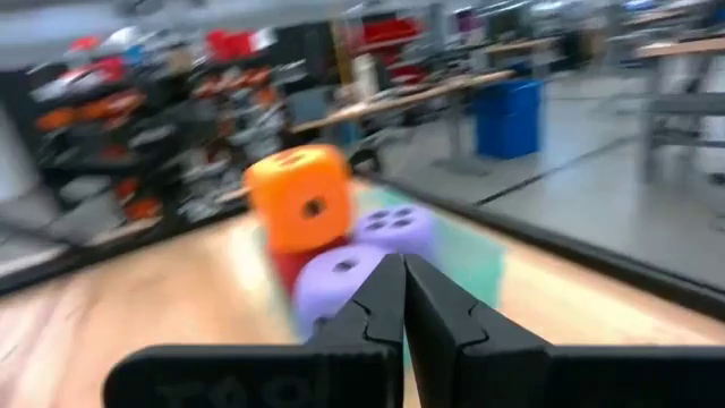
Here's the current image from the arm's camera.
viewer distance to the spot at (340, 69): 2716 mm
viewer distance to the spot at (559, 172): 2653 mm
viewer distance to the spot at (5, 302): 564 mm
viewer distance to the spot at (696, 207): 1892 mm
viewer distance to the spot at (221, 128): 606 mm
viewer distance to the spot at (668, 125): 2229 mm
